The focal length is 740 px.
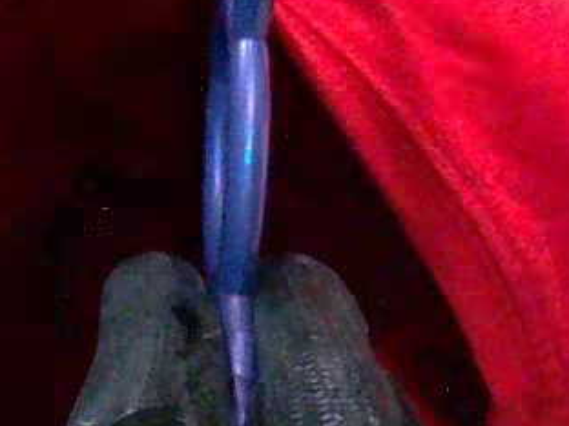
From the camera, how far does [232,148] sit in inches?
3.66

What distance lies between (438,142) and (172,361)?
0.058m

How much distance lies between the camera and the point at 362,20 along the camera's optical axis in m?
0.120

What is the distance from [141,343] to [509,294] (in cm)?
6.4

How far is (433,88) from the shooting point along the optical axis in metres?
0.117

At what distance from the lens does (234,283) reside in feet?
0.298

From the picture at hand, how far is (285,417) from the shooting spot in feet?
0.218

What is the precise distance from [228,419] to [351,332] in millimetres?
16

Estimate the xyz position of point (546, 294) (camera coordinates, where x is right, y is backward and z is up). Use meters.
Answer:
(0.038, -0.117, -0.012)

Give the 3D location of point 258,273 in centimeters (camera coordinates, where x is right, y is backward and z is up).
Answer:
(-0.4, -9.4, -0.8)

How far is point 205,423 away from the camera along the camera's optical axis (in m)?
0.065

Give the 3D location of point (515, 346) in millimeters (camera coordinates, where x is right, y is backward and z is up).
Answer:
(35, -121, -21)

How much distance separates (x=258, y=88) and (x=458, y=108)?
0.037 m

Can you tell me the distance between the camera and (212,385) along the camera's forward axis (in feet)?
0.234

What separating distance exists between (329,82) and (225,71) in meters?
0.019

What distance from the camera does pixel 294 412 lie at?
0.067 metres

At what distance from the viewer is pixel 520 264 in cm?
11.3
